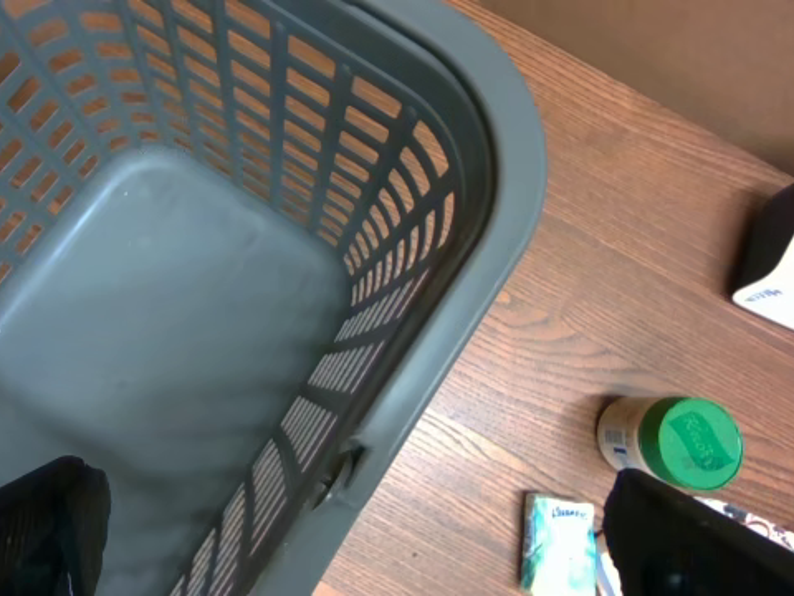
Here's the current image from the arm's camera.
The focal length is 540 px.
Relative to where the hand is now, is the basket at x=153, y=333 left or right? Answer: Left.
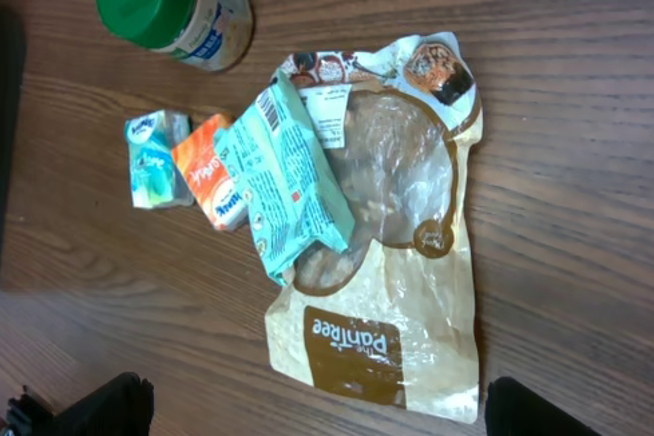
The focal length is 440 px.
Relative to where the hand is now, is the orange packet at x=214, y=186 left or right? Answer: Left.
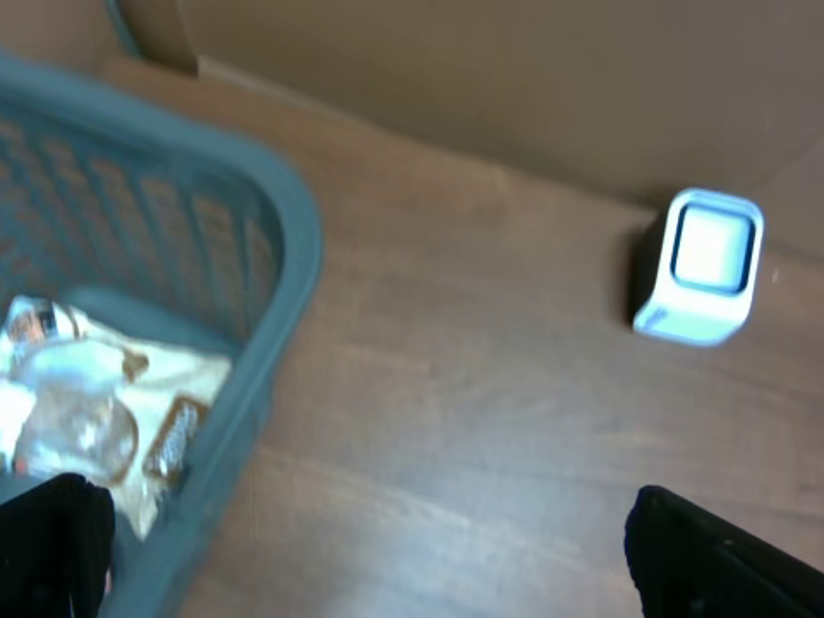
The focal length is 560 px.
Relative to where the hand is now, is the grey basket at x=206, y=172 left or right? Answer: Left.
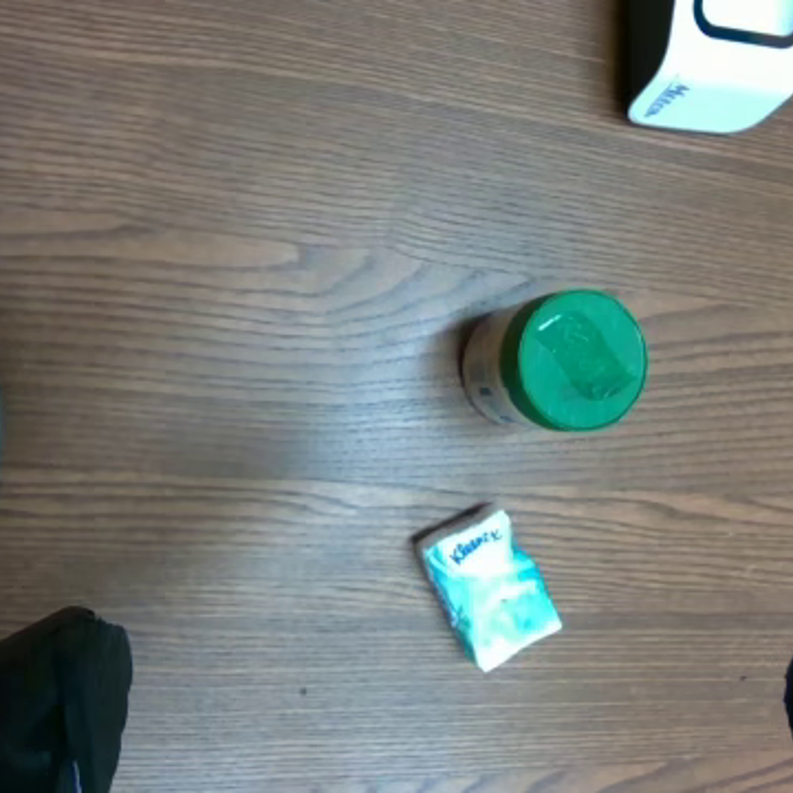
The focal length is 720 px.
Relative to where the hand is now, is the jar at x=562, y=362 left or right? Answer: Right.
